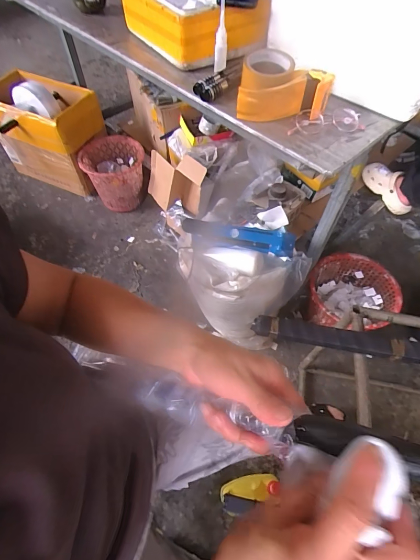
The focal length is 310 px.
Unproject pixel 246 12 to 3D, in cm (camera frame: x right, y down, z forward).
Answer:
(7.2, -52.7, 61.0)

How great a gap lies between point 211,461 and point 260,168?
1089 mm

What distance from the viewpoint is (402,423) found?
101.8 centimetres

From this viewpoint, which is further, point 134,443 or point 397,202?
point 397,202

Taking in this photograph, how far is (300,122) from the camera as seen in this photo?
1.792 feet

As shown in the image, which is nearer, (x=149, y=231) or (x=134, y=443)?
(x=134, y=443)

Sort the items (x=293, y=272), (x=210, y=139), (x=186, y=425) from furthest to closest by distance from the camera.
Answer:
(x=210, y=139)
(x=293, y=272)
(x=186, y=425)

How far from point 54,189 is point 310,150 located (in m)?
1.459

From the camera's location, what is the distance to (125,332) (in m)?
0.343

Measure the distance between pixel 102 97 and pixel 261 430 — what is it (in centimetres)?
230.4

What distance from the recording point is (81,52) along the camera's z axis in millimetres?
2200

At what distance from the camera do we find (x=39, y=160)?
1.462 meters

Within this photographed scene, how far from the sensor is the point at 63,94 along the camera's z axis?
1.368 meters

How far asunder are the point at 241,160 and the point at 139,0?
69.5 cm

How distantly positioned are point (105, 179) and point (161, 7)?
0.824 metres

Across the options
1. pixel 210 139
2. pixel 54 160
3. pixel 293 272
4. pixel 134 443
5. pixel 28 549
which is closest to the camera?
pixel 28 549

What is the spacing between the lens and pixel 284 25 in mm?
648

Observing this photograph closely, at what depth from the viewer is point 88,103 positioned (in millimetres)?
1290

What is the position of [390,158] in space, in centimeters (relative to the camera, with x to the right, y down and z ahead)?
(94.0, -63.0, 161.3)

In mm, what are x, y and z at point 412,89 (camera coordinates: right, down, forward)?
(344, -322, 526)

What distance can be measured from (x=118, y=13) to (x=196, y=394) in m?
0.980

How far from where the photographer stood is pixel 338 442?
0.224m
